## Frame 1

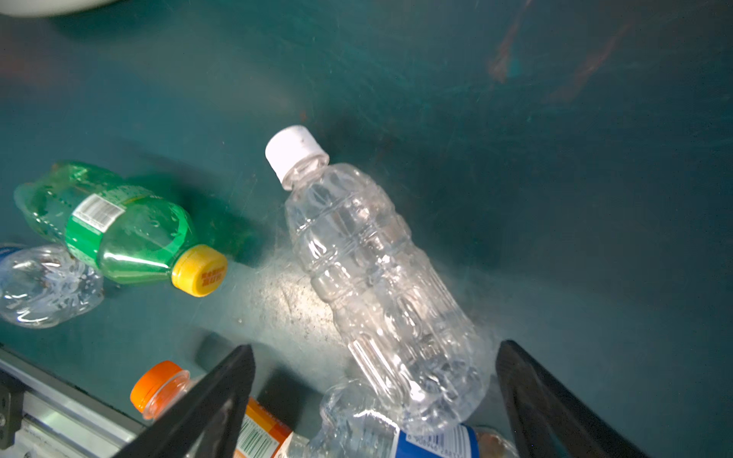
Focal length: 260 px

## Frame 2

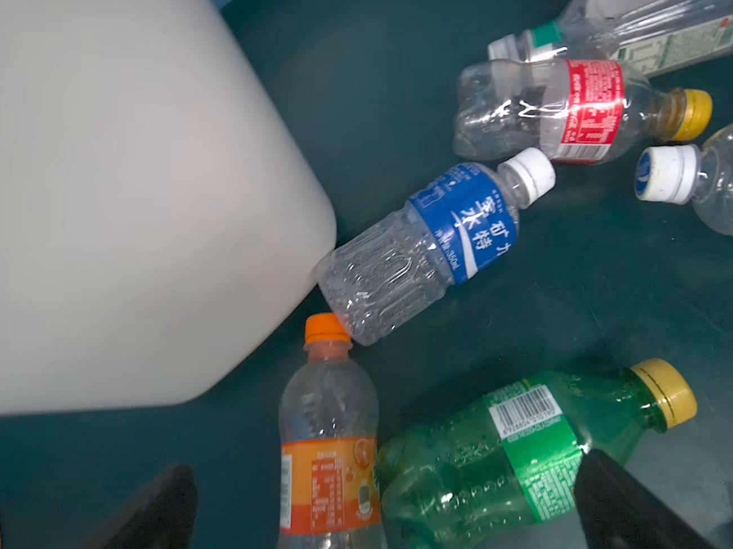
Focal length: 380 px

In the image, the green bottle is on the right.
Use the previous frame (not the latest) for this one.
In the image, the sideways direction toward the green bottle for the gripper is left.
